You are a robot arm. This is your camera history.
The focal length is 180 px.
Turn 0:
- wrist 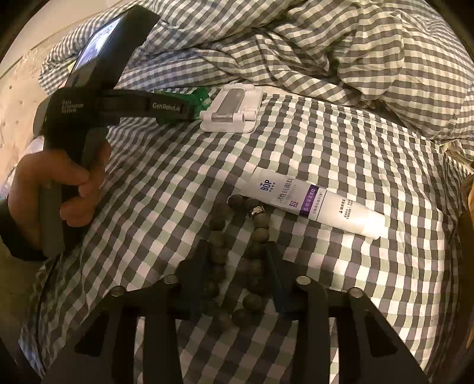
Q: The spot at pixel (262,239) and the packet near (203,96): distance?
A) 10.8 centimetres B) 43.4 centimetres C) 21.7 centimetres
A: C
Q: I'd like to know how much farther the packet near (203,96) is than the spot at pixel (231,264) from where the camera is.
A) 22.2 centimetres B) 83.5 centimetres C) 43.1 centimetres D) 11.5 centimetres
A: D
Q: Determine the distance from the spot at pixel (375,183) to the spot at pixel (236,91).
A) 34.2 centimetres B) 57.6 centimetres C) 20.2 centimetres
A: C
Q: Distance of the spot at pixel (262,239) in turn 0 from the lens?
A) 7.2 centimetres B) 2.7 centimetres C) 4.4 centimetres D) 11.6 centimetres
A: D
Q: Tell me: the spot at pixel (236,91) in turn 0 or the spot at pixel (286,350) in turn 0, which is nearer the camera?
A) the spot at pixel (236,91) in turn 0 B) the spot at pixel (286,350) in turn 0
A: B
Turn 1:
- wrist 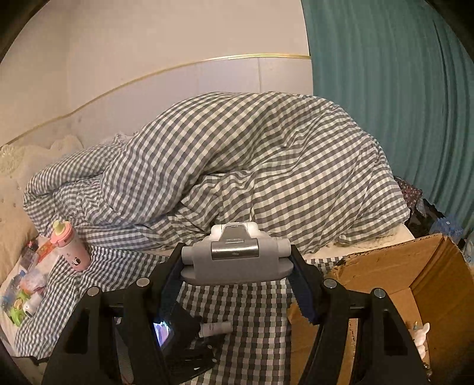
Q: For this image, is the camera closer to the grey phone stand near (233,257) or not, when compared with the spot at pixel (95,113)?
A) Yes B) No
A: A
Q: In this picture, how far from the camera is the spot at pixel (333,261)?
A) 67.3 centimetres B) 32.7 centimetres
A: B
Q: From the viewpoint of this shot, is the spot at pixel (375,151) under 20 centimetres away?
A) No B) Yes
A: A
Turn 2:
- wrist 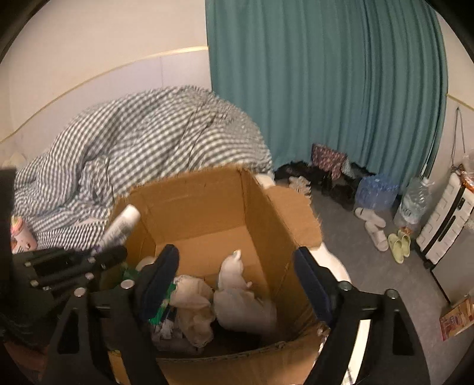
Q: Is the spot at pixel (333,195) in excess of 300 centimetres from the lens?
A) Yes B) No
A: B
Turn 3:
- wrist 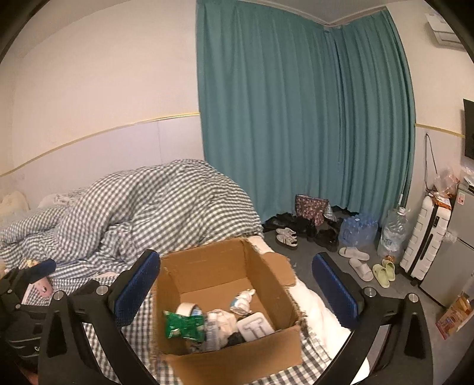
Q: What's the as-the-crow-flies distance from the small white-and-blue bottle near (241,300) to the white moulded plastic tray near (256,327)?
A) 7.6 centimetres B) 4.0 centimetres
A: A
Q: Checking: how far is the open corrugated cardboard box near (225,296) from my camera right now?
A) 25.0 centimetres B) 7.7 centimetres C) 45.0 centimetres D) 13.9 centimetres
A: C
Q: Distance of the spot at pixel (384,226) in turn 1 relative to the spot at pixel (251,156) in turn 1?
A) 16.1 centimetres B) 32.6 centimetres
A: B
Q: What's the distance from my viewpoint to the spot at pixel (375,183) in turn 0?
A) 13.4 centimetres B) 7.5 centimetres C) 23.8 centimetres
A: A
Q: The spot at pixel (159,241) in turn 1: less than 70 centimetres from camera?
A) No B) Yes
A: B
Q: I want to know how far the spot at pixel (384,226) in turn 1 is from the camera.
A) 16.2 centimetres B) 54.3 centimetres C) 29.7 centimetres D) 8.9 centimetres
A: C
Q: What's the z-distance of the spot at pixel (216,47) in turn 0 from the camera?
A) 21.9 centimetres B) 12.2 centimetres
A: A
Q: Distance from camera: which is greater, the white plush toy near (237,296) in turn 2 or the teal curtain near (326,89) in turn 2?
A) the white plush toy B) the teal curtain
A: B
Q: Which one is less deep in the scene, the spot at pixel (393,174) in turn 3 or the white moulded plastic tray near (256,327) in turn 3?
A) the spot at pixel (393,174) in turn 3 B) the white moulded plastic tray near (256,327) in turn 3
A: B
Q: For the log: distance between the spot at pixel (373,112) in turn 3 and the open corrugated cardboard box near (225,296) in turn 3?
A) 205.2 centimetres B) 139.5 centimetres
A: A
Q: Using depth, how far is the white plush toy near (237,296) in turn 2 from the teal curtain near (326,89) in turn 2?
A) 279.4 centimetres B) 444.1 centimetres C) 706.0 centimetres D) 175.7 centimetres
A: D
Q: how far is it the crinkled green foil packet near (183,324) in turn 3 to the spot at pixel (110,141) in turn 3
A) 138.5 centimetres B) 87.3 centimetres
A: A
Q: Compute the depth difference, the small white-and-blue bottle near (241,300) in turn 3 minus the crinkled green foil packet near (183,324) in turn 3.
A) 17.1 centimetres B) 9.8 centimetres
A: B
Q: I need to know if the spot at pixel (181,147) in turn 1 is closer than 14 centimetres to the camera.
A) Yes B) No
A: B
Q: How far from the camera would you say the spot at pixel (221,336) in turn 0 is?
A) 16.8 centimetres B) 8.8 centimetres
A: B
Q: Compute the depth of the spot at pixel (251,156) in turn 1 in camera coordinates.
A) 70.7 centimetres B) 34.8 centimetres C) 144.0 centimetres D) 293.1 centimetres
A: B
